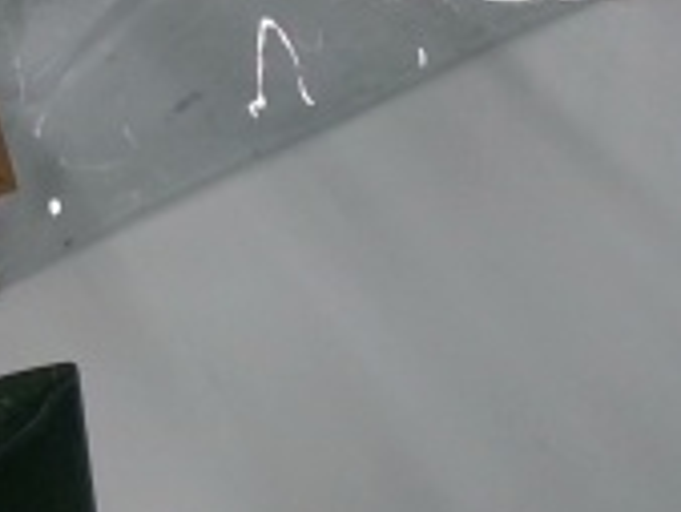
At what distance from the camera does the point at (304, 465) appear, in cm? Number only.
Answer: 22.6
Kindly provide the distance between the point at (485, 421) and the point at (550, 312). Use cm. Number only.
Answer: 3.9
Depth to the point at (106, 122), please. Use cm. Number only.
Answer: 30.3
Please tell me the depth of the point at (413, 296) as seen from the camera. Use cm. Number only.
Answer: 25.2
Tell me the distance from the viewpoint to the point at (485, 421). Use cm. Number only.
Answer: 22.7
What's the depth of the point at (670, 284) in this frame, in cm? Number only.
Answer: 24.5
